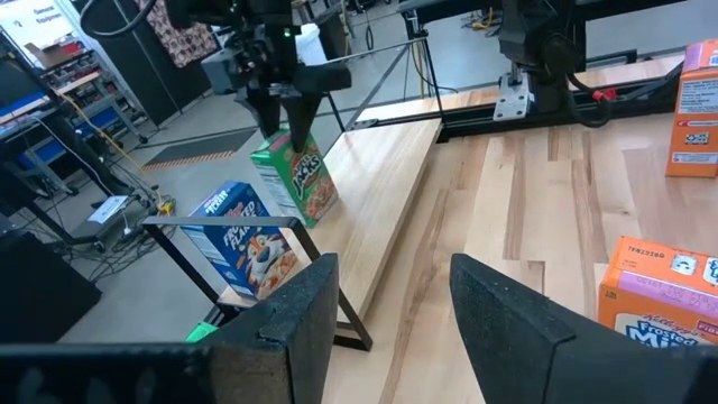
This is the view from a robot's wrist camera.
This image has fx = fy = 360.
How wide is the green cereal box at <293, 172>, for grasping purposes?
8.1 cm.

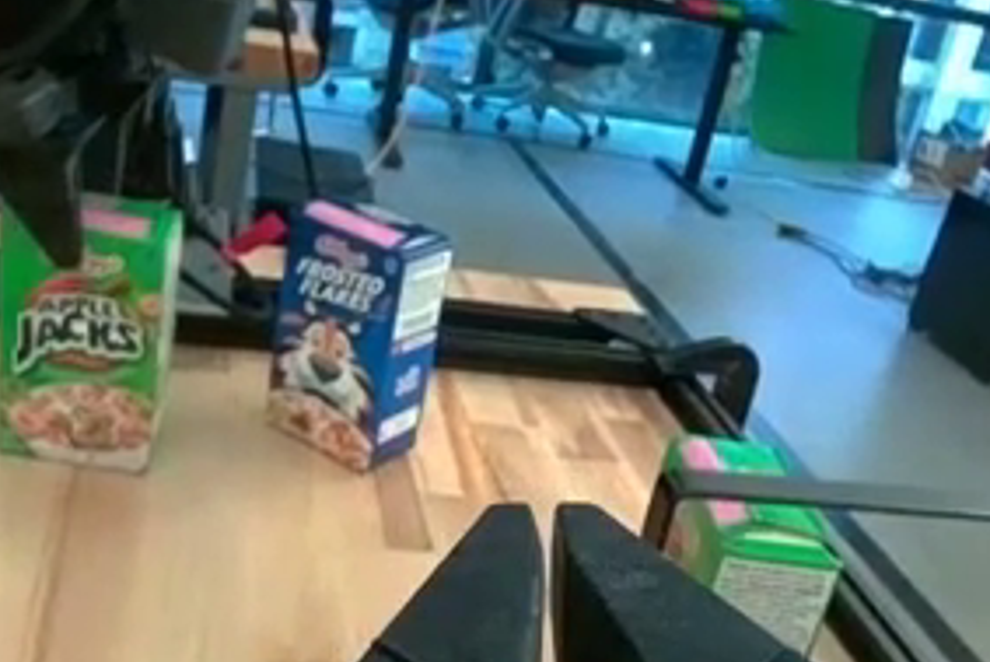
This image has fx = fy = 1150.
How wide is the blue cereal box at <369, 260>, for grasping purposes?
8.0 cm.

